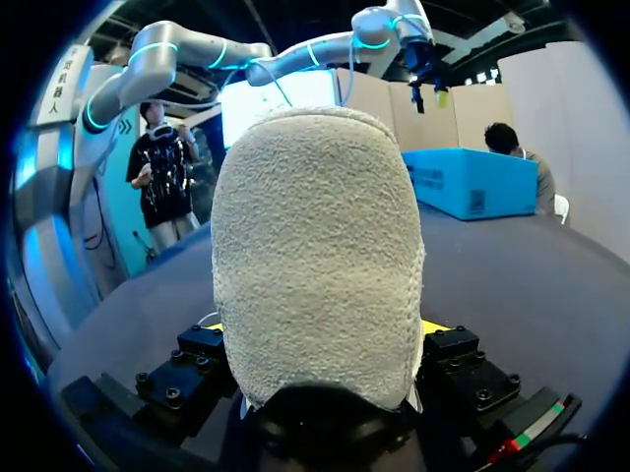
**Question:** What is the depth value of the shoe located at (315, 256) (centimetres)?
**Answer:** 5.3

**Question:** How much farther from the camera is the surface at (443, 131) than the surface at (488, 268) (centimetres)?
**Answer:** 170.8

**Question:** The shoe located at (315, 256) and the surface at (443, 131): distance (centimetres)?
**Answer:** 261.1

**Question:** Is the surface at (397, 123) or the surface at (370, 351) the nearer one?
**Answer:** surface at (370, 351)

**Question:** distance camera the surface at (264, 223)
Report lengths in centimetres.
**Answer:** 5.4

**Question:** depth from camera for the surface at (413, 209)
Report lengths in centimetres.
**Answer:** 6.1

